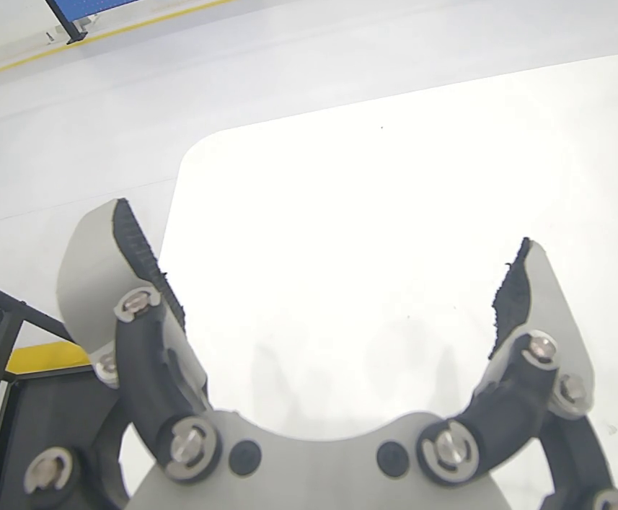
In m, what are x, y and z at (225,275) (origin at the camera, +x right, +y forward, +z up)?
(-0.070, 0.296, -0.017)

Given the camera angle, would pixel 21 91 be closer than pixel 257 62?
No

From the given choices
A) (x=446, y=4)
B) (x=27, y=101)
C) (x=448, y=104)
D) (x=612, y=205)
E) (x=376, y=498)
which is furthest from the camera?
(x=27, y=101)

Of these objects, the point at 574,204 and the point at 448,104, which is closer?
the point at 574,204

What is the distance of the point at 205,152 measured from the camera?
0.39 meters

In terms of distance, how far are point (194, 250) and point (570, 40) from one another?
6.096 feet

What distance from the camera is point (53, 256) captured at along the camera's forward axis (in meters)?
1.29

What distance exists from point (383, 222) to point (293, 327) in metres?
0.12

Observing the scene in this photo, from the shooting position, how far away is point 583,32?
1.33 metres

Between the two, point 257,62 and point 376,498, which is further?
point 257,62

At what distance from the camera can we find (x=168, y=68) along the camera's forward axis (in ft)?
6.31

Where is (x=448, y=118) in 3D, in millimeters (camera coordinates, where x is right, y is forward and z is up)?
(149, 347, 145)

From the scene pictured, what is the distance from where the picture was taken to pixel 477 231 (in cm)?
27.3

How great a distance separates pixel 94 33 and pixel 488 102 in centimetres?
326.5

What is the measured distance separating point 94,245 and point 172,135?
1661 mm

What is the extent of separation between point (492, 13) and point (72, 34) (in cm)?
304.2

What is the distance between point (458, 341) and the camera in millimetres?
232

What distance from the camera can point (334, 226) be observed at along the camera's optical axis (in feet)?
0.99

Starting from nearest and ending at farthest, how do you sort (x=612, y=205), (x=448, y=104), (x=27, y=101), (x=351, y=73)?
(x=612, y=205), (x=448, y=104), (x=351, y=73), (x=27, y=101)

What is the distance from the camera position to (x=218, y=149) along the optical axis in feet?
1.27

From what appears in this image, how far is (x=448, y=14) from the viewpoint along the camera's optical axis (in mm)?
1613

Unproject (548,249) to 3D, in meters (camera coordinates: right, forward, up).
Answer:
(0.183, 0.252, 0.003)

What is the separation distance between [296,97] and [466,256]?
144.9cm
